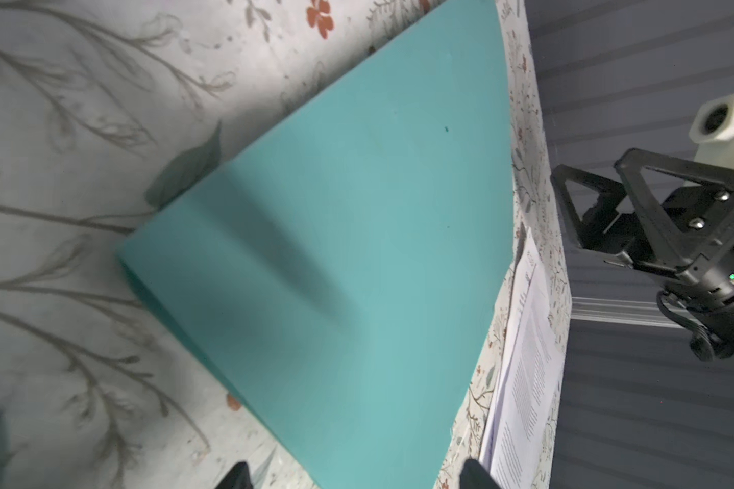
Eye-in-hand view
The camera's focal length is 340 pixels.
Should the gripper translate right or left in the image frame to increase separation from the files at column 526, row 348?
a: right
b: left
b

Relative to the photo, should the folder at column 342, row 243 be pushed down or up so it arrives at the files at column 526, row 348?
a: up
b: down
b

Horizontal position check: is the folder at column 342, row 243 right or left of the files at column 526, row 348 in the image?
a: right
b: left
b

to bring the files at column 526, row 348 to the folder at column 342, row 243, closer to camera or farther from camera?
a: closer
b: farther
a

